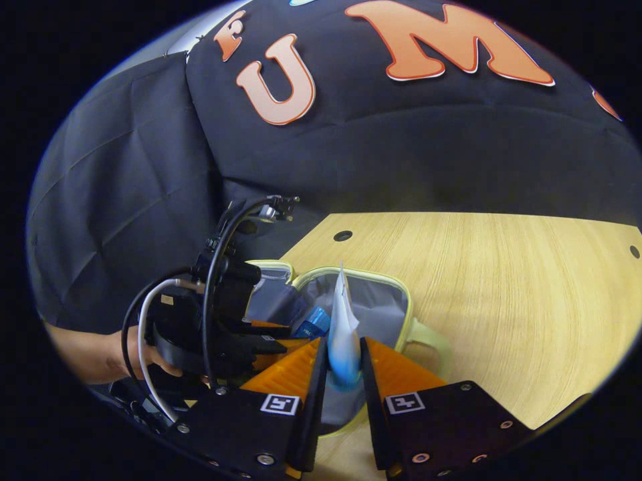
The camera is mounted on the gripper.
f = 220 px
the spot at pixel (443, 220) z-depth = 19.3 inches.
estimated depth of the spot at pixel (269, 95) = 18.5 inches.
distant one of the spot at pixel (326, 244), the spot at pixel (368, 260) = The spot at pixel (326, 244).
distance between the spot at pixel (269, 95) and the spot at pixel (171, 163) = 18.2 inches.
